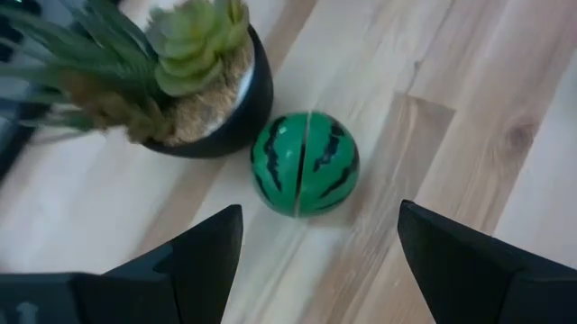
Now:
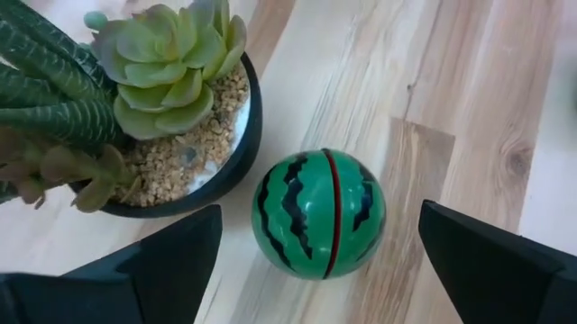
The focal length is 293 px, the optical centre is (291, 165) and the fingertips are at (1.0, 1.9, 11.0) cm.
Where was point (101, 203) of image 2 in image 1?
[143, 139]
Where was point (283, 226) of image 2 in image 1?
[262, 165]
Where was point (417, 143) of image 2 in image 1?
[416, 115]
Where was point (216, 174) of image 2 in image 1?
[222, 124]
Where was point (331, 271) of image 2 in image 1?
[297, 203]
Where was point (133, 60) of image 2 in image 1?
[170, 38]
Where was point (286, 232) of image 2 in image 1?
[264, 169]
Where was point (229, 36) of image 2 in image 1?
[237, 18]
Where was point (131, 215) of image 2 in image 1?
[164, 152]
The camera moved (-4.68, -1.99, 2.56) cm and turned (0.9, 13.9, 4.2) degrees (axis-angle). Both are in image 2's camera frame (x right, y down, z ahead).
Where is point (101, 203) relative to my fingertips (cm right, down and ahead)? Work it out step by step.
Same point in image 1: (143, 139)
Lens distortion: small
With the camera's turn undone = (143, 139) rotated by (-0.9, -13.9, -4.2) degrees = (38, 155)
Disparity in x = 38 - 101 = -63 px
Pixels from centre = 38 - 291 = -253 px
Depth = (focal length · move right - pixels from centre · move ahead) / disparity = (293 · (-4.68) - (-253) · 2.56) / (-63) = (-1371.24 - (-647.68)) / (-63) = -723.56 / (-63) = 11.5 cm
Right of the camera = (x - centre x) · depth / focal length = (101 - 291) · 11.5 / 293 = -7.5 cm
Down from the camera = (y - centre y) · depth / focal length = (203 - 165) · 11.5 / 293 = 1.5 cm
From the fingertips = (right, down, depth) - fingertips = (-7.5, 1.5, 11.5) - (1.0, 1.9, 11.0) = (-8.5, -0.4, 0.5) cm
Between the fingers? no
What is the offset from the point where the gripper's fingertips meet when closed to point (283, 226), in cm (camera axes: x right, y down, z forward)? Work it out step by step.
Same point in image 1: (262, 165)
Lens distortion: small
With the camera's turn undone = (262, 165) rotated by (-0.9, -13.9, -4.2) degrees = (187, 175)
Disparity in x = 187 - 283 = -96 px
Pixels from centre = 187 - 291 = -104 px
Depth = (focal length · move right - pixels from centre · move ahead) / disparity = (293 · (-4.68) - (-104) · 2.56) / (-96) = (-1371.24 - (-266.24)) / (-96) = -1105 / (-96) = 11.5 cm
Right of the camera = (x - centre x) · depth / focal length = (283 - 291) · 11.5 / 293 = -0.3 cm
Down from the camera = (y - centre y) · depth / focal length = (226 - 165) · 11.5 / 293 = 2.4 cm
From the fingertips = (right, down, depth) - fingertips = (-0.3, 2.4, 11.5) - (1.0, 1.9, 11.0) = (-1.3, 0.5, 0.5) cm
Between the fingers? yes
